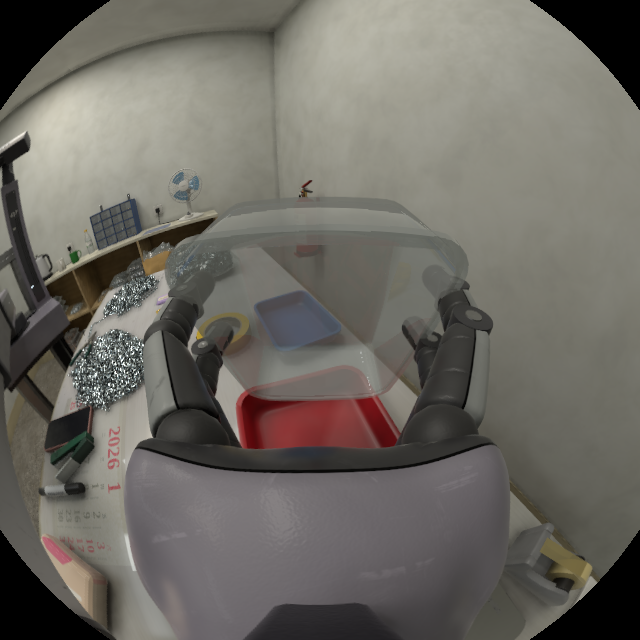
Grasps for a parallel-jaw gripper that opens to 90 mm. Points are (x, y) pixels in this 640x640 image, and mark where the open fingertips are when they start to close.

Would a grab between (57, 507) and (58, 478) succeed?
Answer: Yes

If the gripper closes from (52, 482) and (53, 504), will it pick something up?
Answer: Yes

